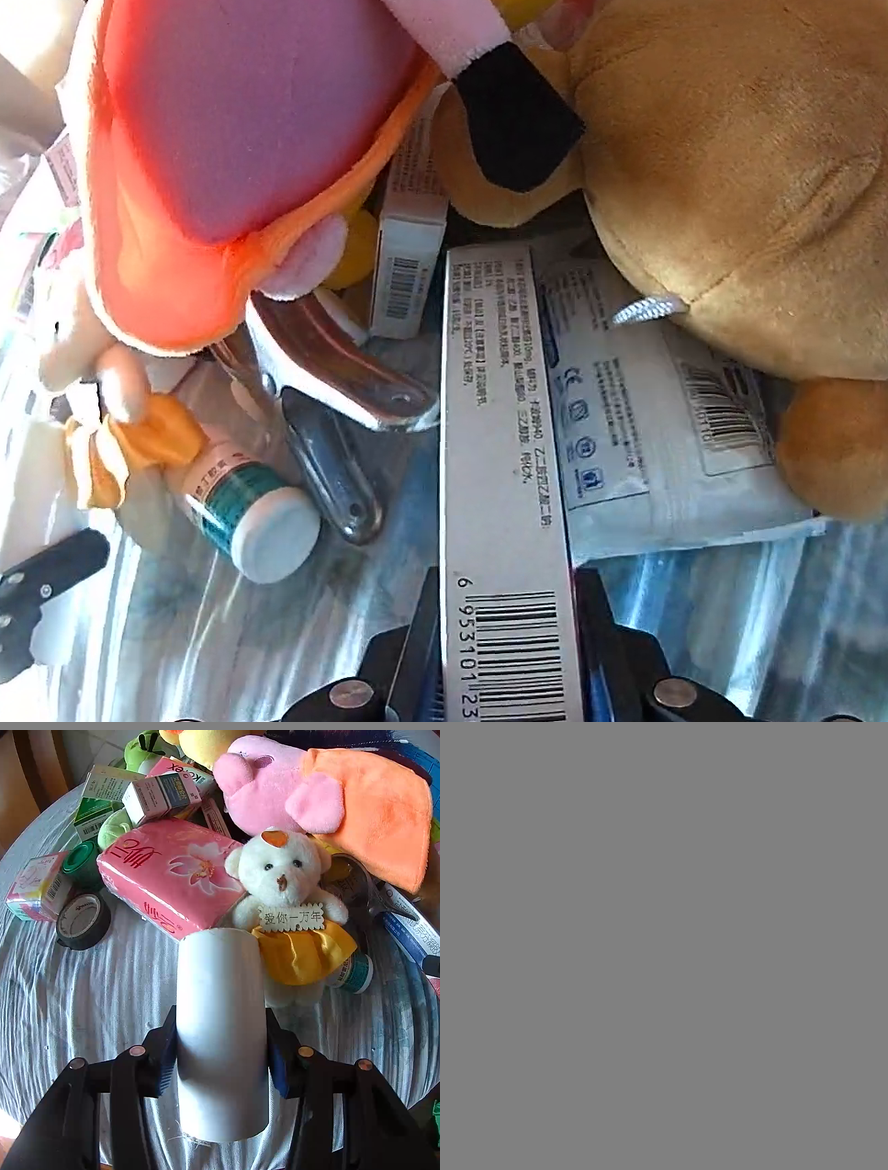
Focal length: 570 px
Prompt: How far away from the viewer does the spot at [326, 706] sit? Roughly is fine. Don't use digits.
Response: Seven centimetres.

Prompt: Estimate how far from the lens the long grey medicine box at [501, 452] is. Roughly is fine. Don't use digits.
Response: Twelve centimetres.

Prompt: From where this photo was taken, how far away is the white packet at [663, 436]? Roughly is fine. Don't use digits.
Response: Thirteen centimetres.

Prompt: Distance of the pill bottle at [259, 518] from the lens? Roughly is fine. Don't use digits.
Response: Sixteen centimetres.

